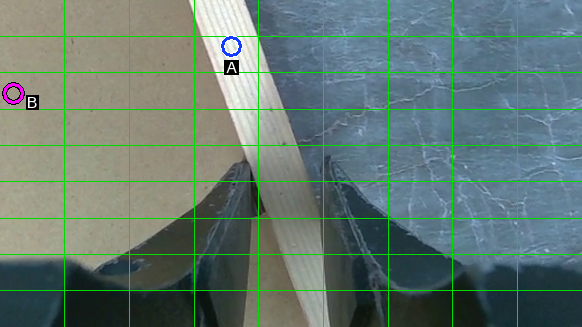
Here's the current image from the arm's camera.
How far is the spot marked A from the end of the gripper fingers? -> 0.043 metres
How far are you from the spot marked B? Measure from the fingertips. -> 0.091 metres
